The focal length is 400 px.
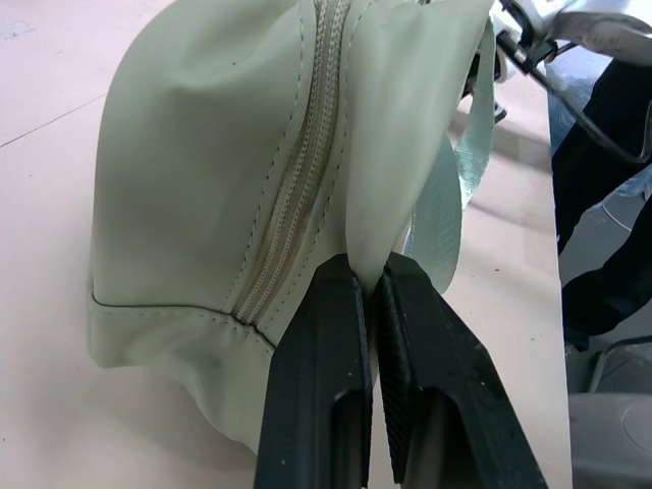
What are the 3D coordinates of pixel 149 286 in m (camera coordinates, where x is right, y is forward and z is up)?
(-0.053, 0.117, -0.013)

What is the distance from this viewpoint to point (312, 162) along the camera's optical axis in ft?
0.315

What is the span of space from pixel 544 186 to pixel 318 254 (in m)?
0.327

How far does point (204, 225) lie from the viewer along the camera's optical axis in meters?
0.106

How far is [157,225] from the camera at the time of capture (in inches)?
4.16

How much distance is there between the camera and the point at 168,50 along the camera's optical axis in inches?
3.76

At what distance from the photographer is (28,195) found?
23.6cm

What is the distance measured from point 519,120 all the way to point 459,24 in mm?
407

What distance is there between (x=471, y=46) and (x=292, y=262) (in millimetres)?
67

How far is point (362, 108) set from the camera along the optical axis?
8.4 centimetres

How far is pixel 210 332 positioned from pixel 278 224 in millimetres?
44

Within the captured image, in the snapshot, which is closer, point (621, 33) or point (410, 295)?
point (410, 295)

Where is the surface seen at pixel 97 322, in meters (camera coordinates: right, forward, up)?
(-0.076, 0.129, -0.026)

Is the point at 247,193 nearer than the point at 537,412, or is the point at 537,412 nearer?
the point at 247,193

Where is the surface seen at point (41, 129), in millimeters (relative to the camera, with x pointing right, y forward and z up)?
(-203, 278, 80)

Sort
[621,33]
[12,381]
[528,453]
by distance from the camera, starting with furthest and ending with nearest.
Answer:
[621,33]
[12,381]
[528,453]

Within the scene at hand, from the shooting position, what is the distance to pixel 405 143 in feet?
0.267

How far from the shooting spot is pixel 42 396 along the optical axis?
168 mm

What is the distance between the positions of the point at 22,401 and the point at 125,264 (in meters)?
0.107

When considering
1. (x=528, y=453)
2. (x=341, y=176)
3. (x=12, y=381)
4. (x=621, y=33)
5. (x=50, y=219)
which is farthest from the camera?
(x=621, y=33)

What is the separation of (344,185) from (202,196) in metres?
0.037

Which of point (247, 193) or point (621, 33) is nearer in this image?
point (247, 193)

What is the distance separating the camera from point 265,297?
11.3 centimetres
